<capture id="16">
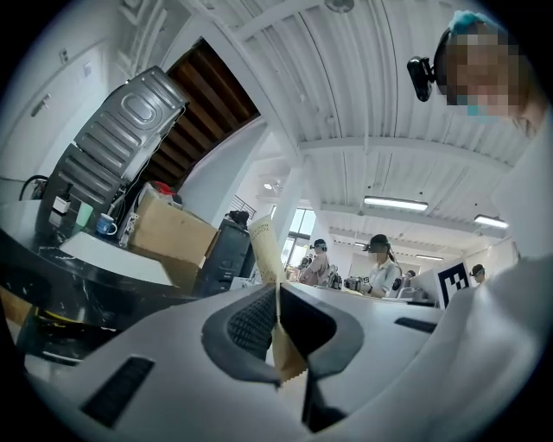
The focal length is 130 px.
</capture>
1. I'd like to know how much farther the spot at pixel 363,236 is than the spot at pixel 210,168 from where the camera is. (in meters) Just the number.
2.16
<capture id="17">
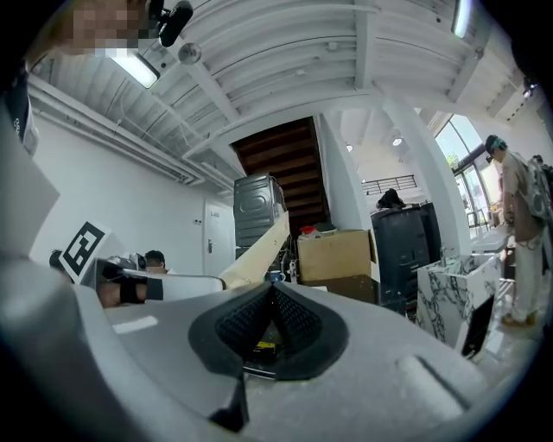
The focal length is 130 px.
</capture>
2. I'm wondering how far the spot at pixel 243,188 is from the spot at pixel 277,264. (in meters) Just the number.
0.92
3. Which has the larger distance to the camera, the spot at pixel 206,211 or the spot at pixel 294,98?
spot at pixel 206,211
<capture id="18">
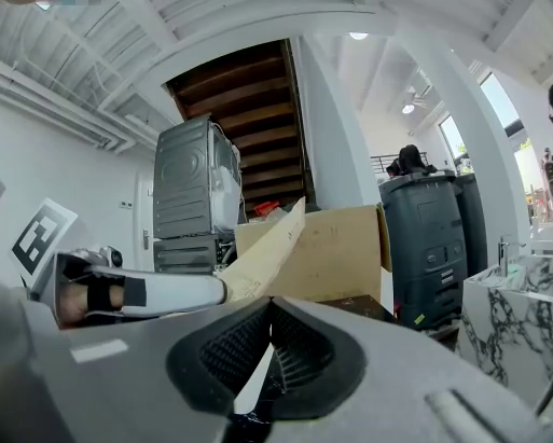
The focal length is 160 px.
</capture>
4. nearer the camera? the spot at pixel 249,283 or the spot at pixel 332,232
spot at pixel 249,283
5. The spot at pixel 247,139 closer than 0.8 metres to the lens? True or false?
False
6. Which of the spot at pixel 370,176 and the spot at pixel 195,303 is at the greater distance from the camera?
spot at pixel 370,176
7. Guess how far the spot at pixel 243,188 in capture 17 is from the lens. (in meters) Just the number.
1.47
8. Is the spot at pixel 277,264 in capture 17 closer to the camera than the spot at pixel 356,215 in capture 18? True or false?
False
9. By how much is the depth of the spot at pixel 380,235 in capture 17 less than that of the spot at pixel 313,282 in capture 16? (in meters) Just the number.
0.59
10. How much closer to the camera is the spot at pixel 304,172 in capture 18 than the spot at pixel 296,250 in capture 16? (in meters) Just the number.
1.95
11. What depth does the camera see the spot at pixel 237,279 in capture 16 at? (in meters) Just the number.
1.11
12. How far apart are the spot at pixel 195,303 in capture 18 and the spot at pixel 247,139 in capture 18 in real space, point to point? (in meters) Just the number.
1.99
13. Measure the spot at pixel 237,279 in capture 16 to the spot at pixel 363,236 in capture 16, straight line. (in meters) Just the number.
4.30
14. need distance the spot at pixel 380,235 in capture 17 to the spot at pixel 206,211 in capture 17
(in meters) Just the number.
3.14
